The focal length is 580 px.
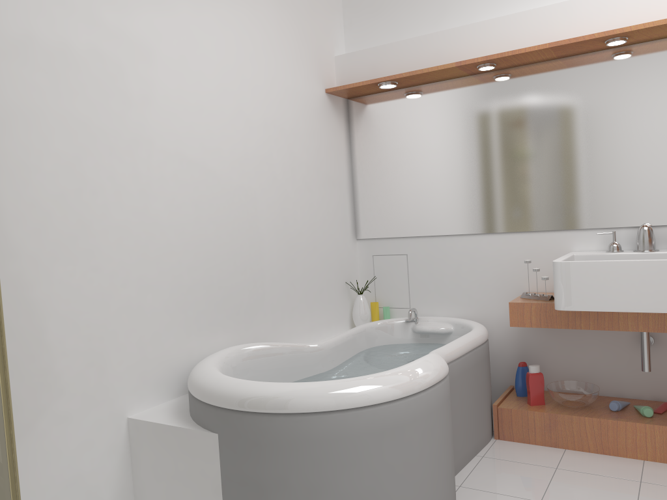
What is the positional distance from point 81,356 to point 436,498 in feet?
4.32

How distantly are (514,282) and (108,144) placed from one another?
2197mm

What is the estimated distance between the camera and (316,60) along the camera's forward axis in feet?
11.0

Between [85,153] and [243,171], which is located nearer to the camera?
[85,153]

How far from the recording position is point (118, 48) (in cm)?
216

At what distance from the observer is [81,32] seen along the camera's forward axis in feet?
6.67

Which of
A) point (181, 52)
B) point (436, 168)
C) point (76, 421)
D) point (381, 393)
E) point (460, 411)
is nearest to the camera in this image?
point (381, 393)

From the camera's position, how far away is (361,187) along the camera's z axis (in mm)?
3634

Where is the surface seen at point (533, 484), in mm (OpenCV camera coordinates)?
(849, 993, 2448)

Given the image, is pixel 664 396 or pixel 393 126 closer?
pixel 664 396

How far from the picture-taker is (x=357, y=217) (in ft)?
12.0

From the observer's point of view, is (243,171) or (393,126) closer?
(243,171)

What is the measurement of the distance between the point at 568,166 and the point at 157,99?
2.05m

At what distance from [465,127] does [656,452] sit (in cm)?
187

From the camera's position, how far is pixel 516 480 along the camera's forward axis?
2.49 metres

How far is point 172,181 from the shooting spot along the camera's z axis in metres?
2.38

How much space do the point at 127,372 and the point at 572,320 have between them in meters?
1.98

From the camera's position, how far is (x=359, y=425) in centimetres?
181

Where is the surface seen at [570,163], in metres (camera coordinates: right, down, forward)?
(1.23, -0.45, 2.99)

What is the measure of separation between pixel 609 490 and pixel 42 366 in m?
2.21

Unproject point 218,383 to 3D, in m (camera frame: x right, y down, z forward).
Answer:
(-0.39, 0.45, 1.95)

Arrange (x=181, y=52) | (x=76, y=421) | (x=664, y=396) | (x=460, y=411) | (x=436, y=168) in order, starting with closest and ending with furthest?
(x=76, y=421)
(x=181, y=52)
(x=460, y=411)
(x=664, y=396)
(x=436, y=168)

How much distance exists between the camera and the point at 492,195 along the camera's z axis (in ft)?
10.5
